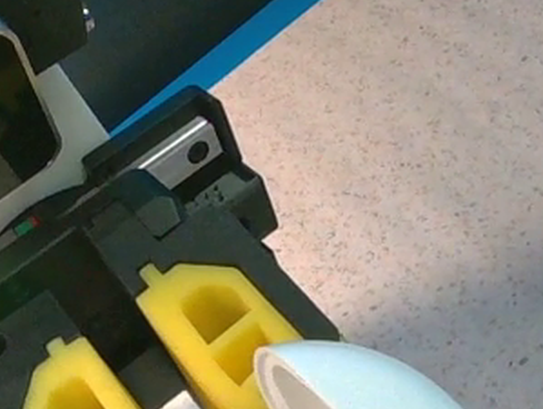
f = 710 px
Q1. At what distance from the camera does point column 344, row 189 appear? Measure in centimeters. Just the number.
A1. 52.9

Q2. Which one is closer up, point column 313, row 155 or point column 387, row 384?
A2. point column 387, row 384

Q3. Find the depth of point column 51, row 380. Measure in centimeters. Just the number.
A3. 12.6

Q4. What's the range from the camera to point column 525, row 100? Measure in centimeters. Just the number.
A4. 50.7

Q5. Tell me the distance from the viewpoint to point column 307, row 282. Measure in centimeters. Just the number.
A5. 49.2

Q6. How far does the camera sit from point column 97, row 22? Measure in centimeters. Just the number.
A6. 66.4

